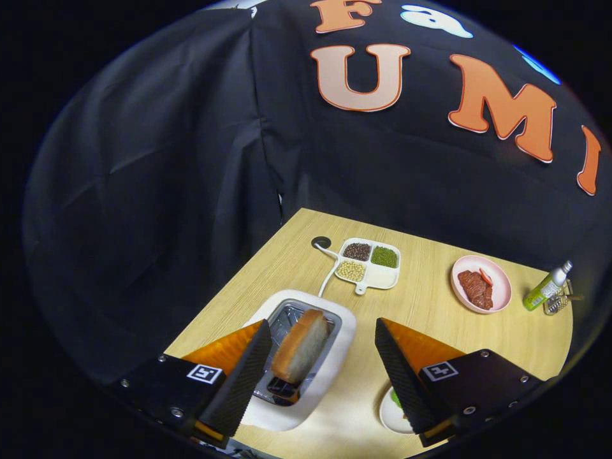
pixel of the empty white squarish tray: empty white squarish tray not visible
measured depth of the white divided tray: 44 cm
